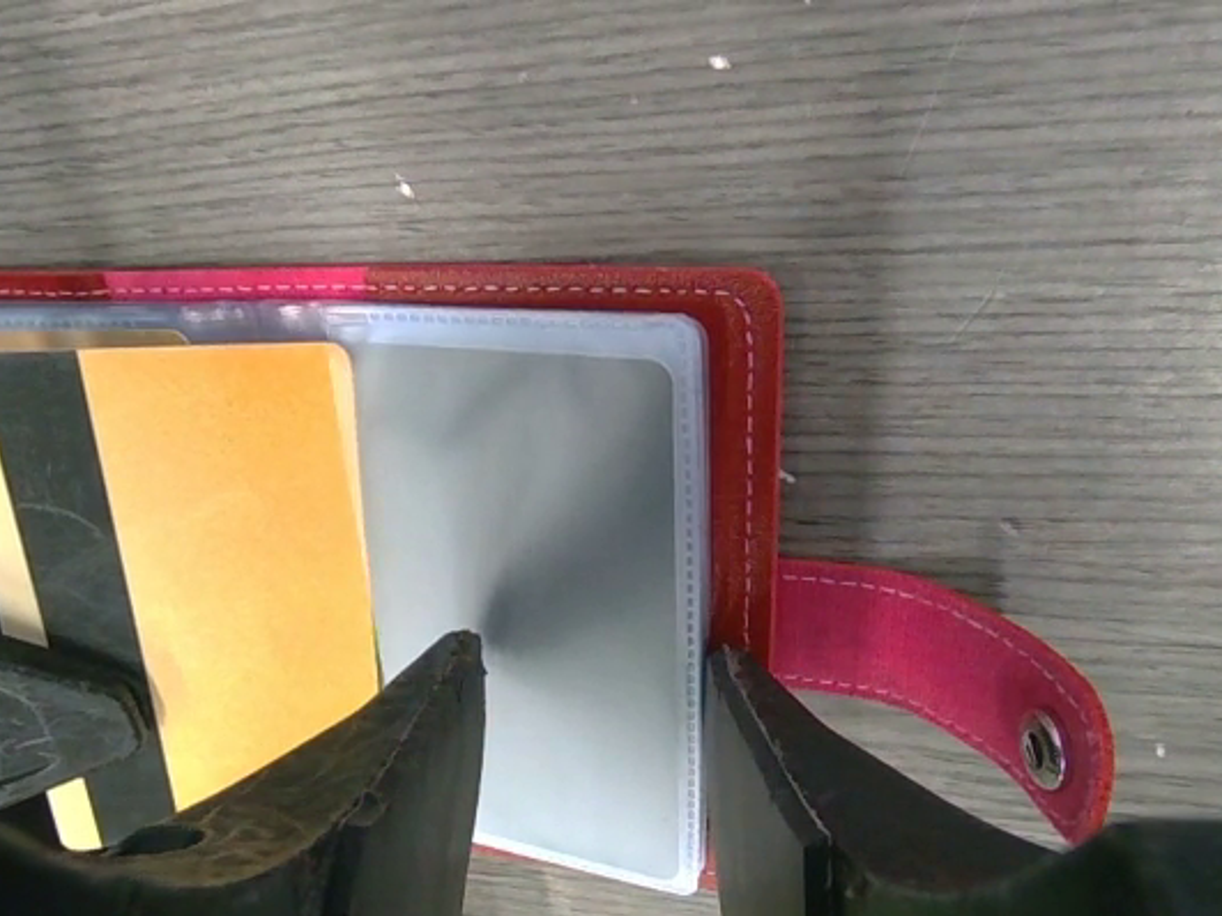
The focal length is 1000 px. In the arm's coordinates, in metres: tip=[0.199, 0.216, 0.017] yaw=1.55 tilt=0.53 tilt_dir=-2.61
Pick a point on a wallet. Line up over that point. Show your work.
Wallet: pixel (859, 631)
Spot straight below the gripper: (592, 665)
Offset right in the picture ≈ 0.038 m
Offset up in the picture ≈ 0.009 m
Picture right, in the arm's axes = (cos(yaw), sin(yaw)) = (cos(1.55), sin(1.55)) = (0.021, 1.000)
Picture up, in the arm's axes = (-sin(yaw), cos(yaw)) = (-1.000, 0.021)
Move = offset right · picture right + offset up · picture up = 0.038 · (0.021, 1.000) + 0.009 · (-1.000, 0.021) = (-0.008, 0.038) m
Target = tip + move = (0.199, 0.216) + (-0.008, 0.038) = (0.191, 0.254) m
Distance to move = √((-0.008)² + 0.038²) = 0.039 m
Lined up before the move (within 0.02 m)? 0.039 ≥ 0.02, so no
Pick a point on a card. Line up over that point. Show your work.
Card: pixel (155, 461)
Spot straight below the gripper: (592, 665)
Offset right in the picture ≈ -0.064 m
Offset up in the picture ≈ 0.029 m
Picture right, in the arm's axes = (cos(yaw), sin(yaw)) = (cos(1.55), sin(1.55)) = (0.021, 1.000)
Picture up, in the arm's axes = (-sin(yaw), cos(yaw)) = (-1.000, 0.021)
Move = offset right · picture right + offset up · picture up = -0.064 · (0.021, 1.000) + 0.029 · (-1.000, 0.021) = (-0.030, -0.063) m
Target = tip + move = (0.199, 0.216) + (-0.030, -0.063) = (0.169, 0.153) m
Distance to move = √((-0.030)² + (-0.063)²) = 0.070 m
Lined up before the move (within 0.02 m)? 0.070 ≥ 0.02, so no
